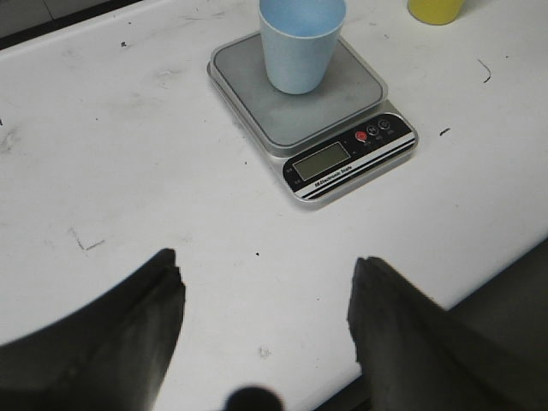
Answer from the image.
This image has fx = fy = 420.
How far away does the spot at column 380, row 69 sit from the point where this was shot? 486 mm
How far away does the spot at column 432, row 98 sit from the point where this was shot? 468 mm
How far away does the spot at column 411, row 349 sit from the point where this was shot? 86 mm
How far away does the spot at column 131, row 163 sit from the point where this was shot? 415 mm
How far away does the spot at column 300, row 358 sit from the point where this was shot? 334 mm
